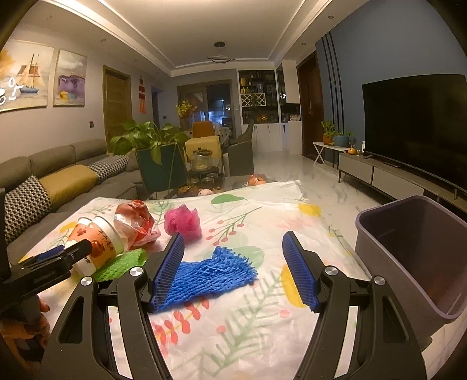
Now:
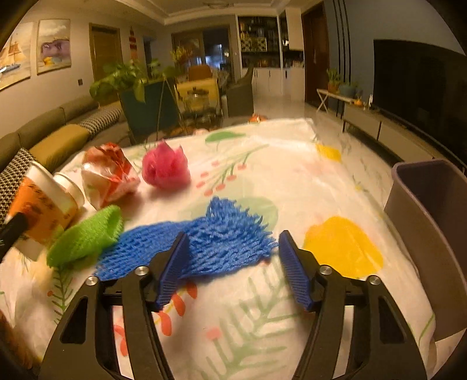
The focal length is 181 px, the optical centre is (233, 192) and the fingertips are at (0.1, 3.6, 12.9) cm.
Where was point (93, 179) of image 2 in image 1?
[124, 228]
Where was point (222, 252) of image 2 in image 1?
[222, 279]
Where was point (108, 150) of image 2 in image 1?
[137, 207]
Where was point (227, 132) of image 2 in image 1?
[229, 195]
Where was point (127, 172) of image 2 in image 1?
[151, 226]
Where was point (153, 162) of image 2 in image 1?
[175, 219]
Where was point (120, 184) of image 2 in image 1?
[145, 235]
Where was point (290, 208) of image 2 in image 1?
[273, 252]
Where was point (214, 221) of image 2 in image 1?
[217, 261]
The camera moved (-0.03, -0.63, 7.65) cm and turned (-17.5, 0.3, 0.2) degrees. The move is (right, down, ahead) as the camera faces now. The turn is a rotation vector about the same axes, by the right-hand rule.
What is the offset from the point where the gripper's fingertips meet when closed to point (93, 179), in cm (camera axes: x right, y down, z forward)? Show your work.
Same point in image 1: (124, 228)
Lens distortion: too large to triangulate
Depth ≈ 15.0 cm
Right of the camera ≈ -15.0 cm
Down from the camera ≈ -1.4 cm
Offset = (right, down, depth) - fingertips = (-15.0, -1.4, 15.0) - (0.1, 3.6, 12.9) = (-15.1, -5.0, 2.1) cm
Between the fingers? no
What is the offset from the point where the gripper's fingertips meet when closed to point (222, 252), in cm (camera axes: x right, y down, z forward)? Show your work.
Same point in image 1: (222, 279)
Lens distortion: too large to triangulate
Depth ≈ 12.0 cm
Right of the camera = (x - centre x) * depth / focal length = (222 - 233) * 12.0 / 181 = -0.7 cm
Down from the camera = (y - centre y) * depth / focal length = (252 - 192) * 12.0 / 181 = 4.0 cm
Offset = (right, down, depth) - fingertips = (-0.7, 4.0, 12.0) - (0.1, 3.6, 12.9) = (-0.8, 0.4, -0.9) cm
Between the fingers? yes
